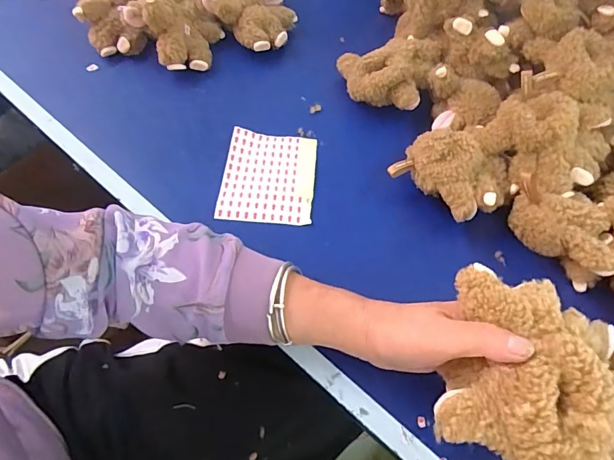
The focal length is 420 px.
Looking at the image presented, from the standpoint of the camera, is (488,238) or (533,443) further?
(488,238)

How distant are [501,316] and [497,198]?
16.5cm

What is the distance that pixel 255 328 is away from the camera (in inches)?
13.72

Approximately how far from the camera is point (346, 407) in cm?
36.4

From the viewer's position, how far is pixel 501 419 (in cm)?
26.8

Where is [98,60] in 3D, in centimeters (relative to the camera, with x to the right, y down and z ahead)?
(-27.3, -22.4, 54.0)

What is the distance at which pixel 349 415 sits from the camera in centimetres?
36.3

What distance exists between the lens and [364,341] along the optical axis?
326 millimetres

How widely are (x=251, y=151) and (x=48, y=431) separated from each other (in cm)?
33.2

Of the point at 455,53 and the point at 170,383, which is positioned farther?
the point at 455,53

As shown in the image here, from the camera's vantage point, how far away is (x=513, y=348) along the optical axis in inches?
10.83

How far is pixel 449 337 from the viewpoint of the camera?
0.291 m

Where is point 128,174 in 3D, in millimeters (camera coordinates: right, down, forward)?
(-196, -64, 468)

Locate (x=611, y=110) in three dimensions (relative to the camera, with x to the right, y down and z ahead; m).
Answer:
(0.319, -0.126, 0.417)

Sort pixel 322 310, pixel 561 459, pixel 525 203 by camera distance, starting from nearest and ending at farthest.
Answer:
pixel 561 459
pixel 322 310
pixel 525 203

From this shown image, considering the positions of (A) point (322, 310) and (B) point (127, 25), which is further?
(B) point (127, 25)

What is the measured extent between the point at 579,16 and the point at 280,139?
1.230 feet

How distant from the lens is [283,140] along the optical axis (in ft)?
1.628

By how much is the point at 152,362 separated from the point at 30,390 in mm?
116

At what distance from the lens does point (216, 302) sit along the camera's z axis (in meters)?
0.336

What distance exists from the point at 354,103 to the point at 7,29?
1.603 ft

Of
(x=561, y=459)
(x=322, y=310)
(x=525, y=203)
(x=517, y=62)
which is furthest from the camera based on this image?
(x=517, y=62)

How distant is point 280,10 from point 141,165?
301 mm
